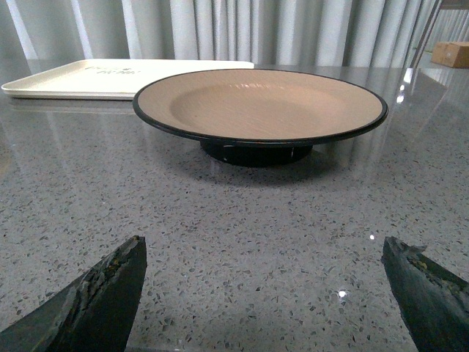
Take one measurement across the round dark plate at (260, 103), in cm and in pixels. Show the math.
Real size: about 18.7 cm
Edge pixels: (139, 118), (385, 118)
Size in the image = 385 - 139 = 246 px
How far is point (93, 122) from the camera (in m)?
0.356
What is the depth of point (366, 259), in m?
0.161
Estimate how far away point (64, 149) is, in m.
0.290
